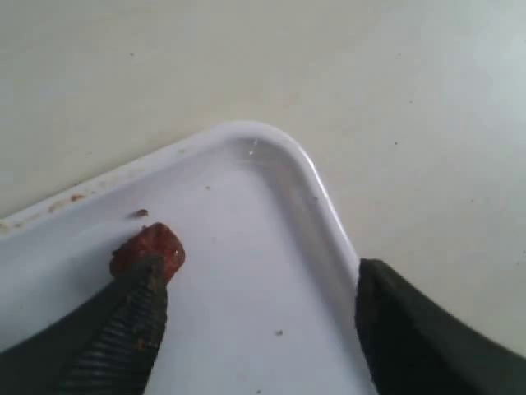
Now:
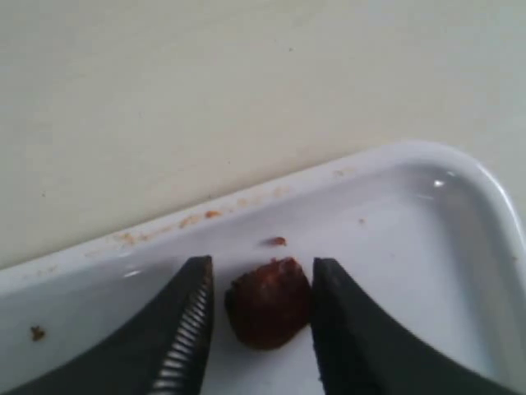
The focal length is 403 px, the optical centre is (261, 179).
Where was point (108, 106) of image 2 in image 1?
out of view
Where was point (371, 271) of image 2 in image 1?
[219, 225]
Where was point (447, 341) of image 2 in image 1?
[280, 268]
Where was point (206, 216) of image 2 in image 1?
[72, 199]
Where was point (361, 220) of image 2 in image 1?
[206, 187]
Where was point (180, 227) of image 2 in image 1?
[49, 212]
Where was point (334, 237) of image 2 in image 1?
[187, 203]
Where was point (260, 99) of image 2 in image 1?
[110, 96]
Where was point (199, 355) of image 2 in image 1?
on the gripper
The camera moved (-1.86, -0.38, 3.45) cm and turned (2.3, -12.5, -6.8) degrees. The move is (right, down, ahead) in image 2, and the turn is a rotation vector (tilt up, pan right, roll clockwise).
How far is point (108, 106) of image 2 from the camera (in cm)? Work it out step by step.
Same point in image 1: out of view, so can't triangulate
Depth by eye ≈ 13.0 cm
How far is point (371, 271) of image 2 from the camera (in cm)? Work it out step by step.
Same point in image 1: (219, 225)
Lens distortion: small
With the camera's turn undone = (219, 225) rotated by (-2.3, 12.5, 6.8) degrees = (301, 241)
Parallax in x = 301 - 371 = -70 px
Pixels from centre = 301 - 261 = 40 px
Depth = (focal length · move right - pixels from centre · move ahead) / parallax = (403 · (-1.86) - 40 · 3.45) / (-70) = (-749.58 - 138) / (-70) = -887.58 / (-70) = 12.7 cm
